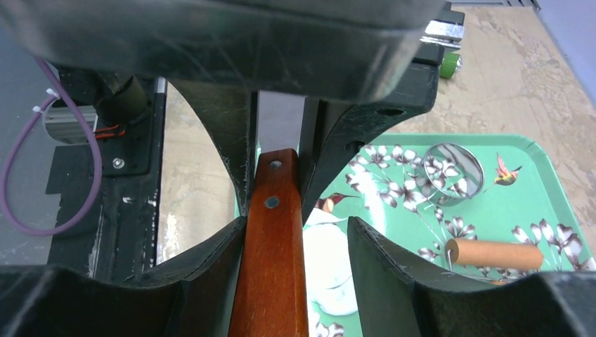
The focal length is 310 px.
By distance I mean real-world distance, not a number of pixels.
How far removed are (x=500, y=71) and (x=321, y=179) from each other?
54.9 centimetres

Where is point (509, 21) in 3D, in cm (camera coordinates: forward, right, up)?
(59.3, 40.4, 29.8)

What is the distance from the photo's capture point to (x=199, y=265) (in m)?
0.08

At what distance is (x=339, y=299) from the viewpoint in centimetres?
34.2

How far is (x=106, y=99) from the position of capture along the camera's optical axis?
1.175 feet

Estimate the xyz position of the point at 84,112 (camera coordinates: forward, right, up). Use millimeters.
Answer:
(387, -281, 77)

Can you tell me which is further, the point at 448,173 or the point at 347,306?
the point at 448,173

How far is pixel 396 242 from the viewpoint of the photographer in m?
0.38

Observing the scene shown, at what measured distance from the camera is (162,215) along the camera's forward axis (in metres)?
0.37

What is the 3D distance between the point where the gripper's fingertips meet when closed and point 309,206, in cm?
1.5

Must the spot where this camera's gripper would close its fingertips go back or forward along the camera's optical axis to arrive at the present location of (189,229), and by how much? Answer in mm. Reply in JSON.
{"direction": "forward", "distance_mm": 220}

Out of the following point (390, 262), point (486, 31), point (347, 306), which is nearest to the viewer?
point (390, 262)

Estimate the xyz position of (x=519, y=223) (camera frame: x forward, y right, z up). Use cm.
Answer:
(41.0, 29.2, -6.9)

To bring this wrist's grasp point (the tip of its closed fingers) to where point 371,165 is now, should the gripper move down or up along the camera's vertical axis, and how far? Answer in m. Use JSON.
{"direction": "up", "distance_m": 0.037}

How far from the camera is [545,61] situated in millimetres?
555

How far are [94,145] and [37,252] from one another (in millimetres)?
131

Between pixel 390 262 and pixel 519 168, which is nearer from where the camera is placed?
pixel 390 262

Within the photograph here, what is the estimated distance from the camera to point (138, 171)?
384 mm

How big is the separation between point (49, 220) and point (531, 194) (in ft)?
2.05

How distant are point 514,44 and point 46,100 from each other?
2.544 ft

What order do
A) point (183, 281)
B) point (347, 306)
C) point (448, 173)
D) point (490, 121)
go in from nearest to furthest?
point (183, 281) → point (347, 306) → point (448, 173) → point (490, 121)

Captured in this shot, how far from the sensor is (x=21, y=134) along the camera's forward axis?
0.39 m

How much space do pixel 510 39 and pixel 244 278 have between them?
685 millimetres

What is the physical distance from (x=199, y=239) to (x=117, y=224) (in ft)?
0.32

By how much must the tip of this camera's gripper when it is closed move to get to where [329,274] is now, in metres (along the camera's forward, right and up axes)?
(0.205, 0.032, -0.092)

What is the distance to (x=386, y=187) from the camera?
0.41m

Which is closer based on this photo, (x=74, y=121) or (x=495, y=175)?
(x=74, y=121)
